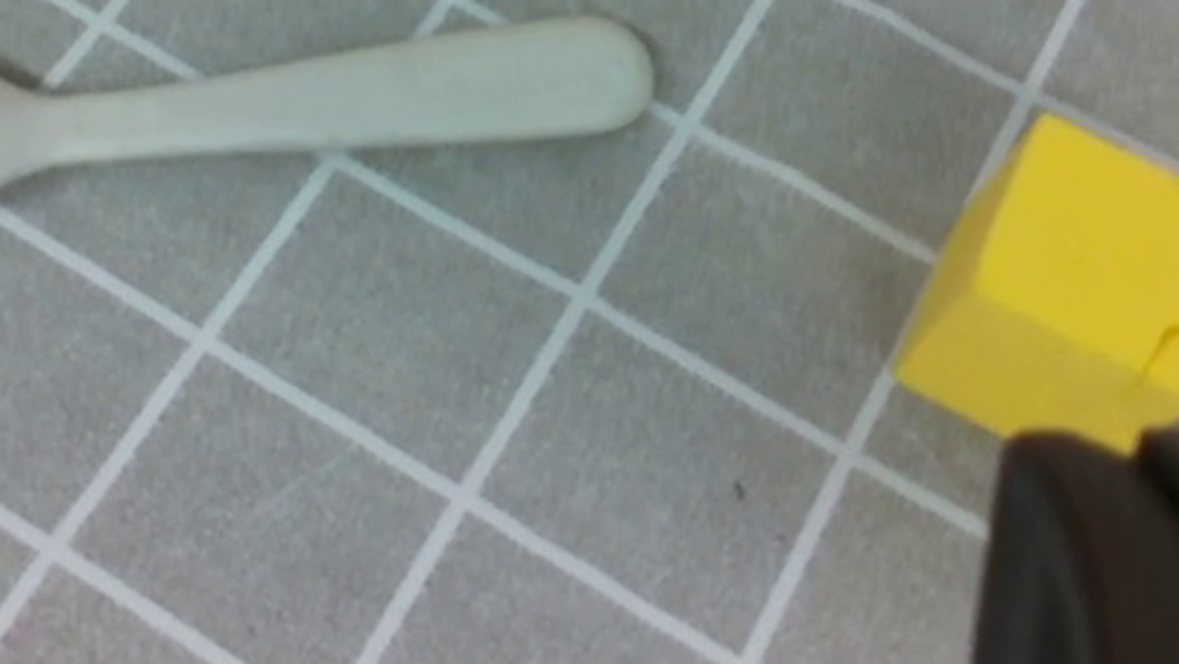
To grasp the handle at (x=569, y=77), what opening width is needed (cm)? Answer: roughly 1.6 cm
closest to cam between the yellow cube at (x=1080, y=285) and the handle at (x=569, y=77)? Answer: The yellow cube is nearer the lens.
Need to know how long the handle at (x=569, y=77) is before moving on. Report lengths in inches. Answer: Maybe 3.9 in.
